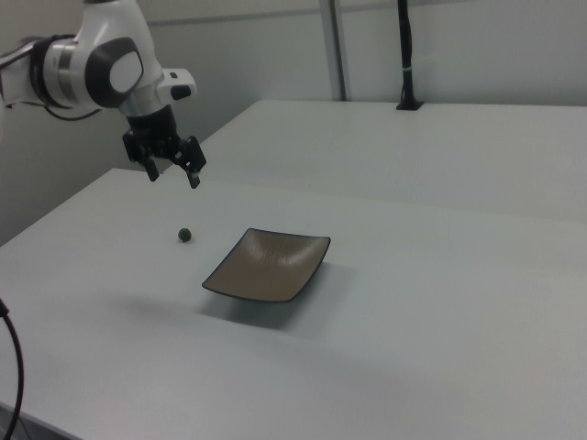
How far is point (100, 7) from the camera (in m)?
0.787
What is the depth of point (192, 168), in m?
0.988
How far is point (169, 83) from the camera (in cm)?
89.4
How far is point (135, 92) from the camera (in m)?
0.870
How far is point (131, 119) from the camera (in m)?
0.921
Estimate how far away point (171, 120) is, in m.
0.948
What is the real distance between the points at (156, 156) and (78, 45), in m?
0.266
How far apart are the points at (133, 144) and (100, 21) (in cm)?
26.0
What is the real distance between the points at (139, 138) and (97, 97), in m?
0.172
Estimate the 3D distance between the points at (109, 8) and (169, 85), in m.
0.148
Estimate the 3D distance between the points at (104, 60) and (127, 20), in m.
0.087
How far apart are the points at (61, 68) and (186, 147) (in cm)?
24.3
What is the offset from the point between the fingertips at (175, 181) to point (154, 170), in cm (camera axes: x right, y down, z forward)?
-4.2, -2.1, 0.8
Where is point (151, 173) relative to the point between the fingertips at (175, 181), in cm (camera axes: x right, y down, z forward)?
-4.5, -1.6, 0.2
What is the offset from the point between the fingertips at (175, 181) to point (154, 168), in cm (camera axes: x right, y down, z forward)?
-4.1, -2.6, 0.7
